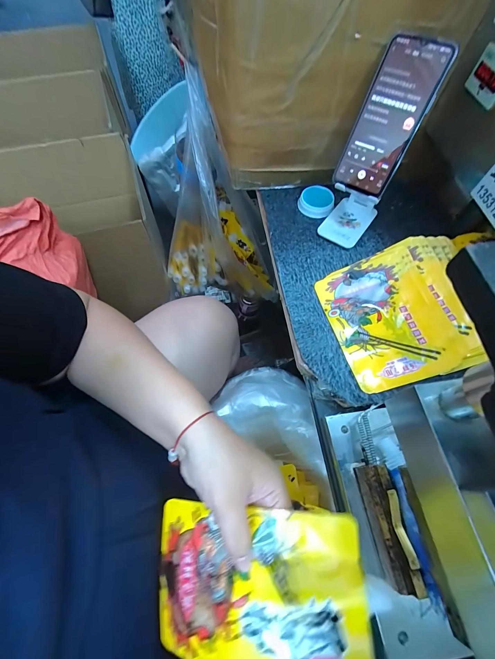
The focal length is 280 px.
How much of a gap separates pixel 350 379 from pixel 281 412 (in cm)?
16.0

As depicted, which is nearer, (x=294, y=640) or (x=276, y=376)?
(x=294, y=640)

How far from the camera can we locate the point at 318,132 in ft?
1.379

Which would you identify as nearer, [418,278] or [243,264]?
[418,278]

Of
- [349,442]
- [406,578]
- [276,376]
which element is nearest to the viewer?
[406,578]

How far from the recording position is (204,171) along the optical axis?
1.899 ft

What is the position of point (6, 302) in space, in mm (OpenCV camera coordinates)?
(-235, -27, 273)

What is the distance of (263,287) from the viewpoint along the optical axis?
2.763 ft

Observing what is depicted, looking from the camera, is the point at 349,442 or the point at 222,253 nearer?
the point at 349,442

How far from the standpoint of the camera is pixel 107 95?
1.054 metres

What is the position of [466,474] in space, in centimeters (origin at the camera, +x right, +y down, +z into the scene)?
(12.4, 8.2, 15.8)

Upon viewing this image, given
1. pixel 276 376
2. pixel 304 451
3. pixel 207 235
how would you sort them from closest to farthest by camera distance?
pixel 304 451, pixel 276 376, pixel 207 235

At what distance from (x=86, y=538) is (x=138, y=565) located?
71mm

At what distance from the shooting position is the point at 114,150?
793 mm

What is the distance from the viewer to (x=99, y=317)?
332mm

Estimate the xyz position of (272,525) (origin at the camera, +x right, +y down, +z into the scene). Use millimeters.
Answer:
(22, 172, 246)

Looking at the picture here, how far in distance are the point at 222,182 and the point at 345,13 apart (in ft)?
1.568

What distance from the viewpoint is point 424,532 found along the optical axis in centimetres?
20.5

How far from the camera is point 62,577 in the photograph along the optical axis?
218 mm

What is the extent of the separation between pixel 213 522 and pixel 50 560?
0.126 m

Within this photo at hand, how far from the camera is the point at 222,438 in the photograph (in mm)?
252

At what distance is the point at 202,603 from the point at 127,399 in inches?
7.45

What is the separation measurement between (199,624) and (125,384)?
0.707 feet
